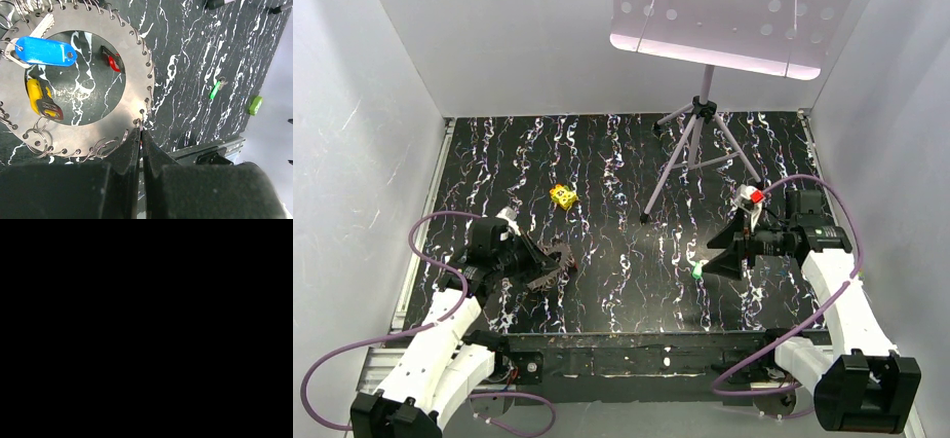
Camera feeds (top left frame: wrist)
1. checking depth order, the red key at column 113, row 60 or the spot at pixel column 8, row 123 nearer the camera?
The spot at pixel column 8, row 123 is the nearer one.
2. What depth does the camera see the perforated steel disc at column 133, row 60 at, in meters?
Depth: 0.154 meters.
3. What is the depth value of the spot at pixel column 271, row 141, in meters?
I'd say 0.706 meters.
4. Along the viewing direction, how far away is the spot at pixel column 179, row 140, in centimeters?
Its depth is about 41.6 centimeters.
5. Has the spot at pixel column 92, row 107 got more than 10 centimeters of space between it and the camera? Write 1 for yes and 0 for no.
1
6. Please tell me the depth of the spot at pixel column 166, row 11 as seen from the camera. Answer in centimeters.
Its depth is about 26.2 centimeters.
